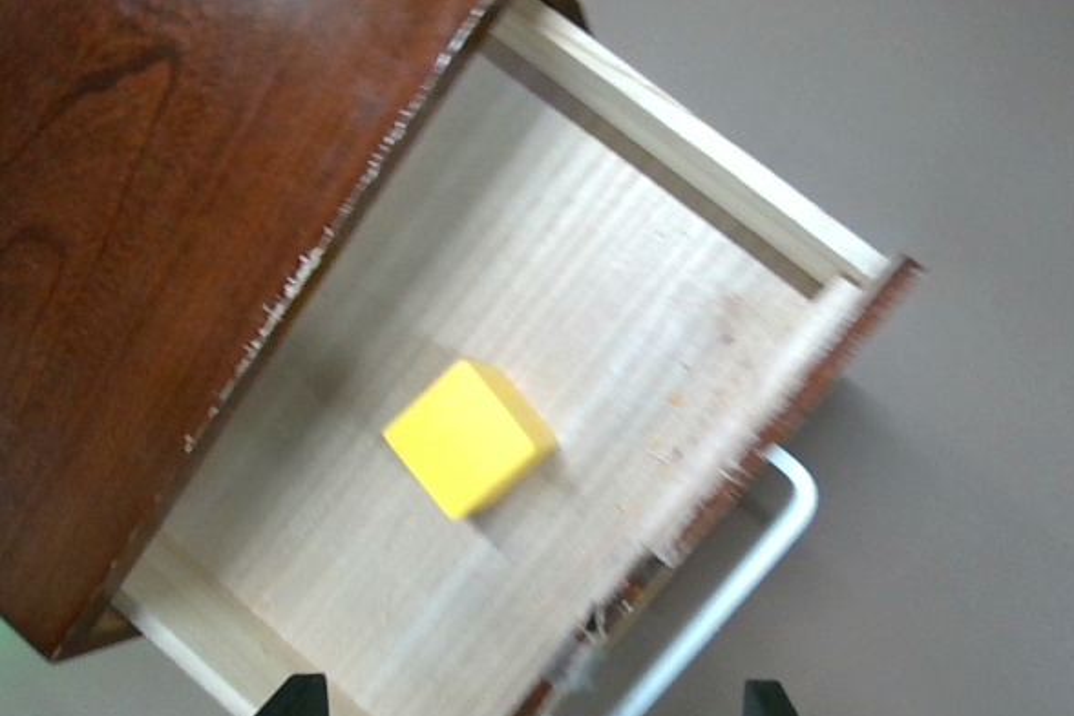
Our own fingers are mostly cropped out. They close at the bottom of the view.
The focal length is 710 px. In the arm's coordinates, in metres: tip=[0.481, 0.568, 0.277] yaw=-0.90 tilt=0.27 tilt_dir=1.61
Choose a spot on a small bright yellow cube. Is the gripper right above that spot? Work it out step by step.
Small bright yellow cube: pixel (468, 435)
Spot straight below the gripper: (624, 600)
Offset right in the picture ≈ -0.063 m
Offset up in the picture ≈ 0.067 m
Picture right, in the arm's axes = (cos(yaw), sin(yaw)) = (cos(-0.90), sin(-0.90)) = (0.622, -0.783)
Picture up, in the arm's axes = (-sin(yaw), cos(yaw)) = (0.783, 0.622)
Move = offset right · picture right + offset up · picture up = -0.063 · (0.622, -0.783) + 0.067 · (0.783, 0.622) = (0.013, 0.091) m
Target = tip + move = (0.481, 0.568) + (0.013, 0.091) = (0.494, 0.659) m
Length of the move = √(0.013² + 0.091²) = 0.092 m
Lined up (within 0.02 m)? 0.092 ≥ 0.02, so no
